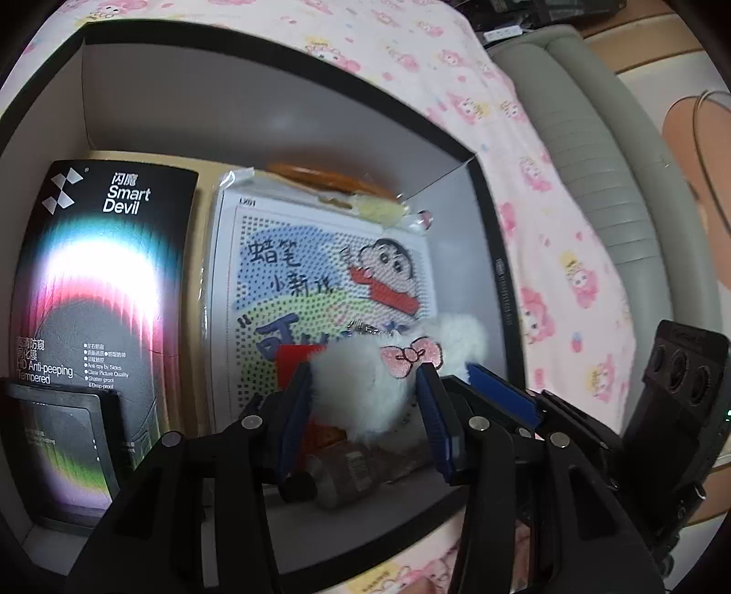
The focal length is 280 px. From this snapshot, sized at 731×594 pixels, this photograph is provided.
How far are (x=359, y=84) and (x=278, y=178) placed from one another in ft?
0.27

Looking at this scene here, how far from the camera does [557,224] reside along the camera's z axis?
1.322 feet

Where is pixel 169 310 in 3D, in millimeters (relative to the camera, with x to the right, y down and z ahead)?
(-89, 5, 107)

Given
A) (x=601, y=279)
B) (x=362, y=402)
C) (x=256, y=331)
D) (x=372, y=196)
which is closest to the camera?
(x=362, y=402)

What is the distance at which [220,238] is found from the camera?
0.13 m

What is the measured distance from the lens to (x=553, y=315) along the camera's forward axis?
1.165 ft

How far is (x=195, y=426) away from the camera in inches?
4.29

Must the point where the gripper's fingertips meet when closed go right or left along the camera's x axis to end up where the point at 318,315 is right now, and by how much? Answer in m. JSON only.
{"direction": "left", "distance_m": 0.025}

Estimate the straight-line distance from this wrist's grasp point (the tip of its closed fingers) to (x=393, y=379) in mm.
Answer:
22

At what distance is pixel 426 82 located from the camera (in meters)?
0.39

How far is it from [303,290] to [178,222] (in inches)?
3.12

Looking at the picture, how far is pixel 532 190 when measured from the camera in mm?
411

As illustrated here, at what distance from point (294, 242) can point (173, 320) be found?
81 mm

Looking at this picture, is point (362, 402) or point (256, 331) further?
point (256, 331)

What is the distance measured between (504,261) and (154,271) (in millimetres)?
214

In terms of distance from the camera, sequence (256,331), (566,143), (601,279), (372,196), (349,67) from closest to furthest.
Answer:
1. (256,331)
2. (372,196)
3. (349,67)
4. (601,279)
5. (566,143)

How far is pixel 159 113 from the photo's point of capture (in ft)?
0.36

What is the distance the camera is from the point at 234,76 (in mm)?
107

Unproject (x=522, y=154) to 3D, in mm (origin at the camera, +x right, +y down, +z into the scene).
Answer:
(310, -280, 431)

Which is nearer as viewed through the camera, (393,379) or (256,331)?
(393,379)

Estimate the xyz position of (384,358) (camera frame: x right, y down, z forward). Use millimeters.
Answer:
(9, 25, 116)

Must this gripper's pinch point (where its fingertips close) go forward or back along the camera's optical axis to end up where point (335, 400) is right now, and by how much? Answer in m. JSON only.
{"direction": "back", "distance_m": 0.022}

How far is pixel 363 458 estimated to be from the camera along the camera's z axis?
0.418ft

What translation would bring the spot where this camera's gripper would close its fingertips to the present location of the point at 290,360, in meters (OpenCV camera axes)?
(-0.039, -0.002, 0.013)

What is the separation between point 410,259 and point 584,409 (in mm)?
394

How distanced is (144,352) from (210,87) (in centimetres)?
14.5
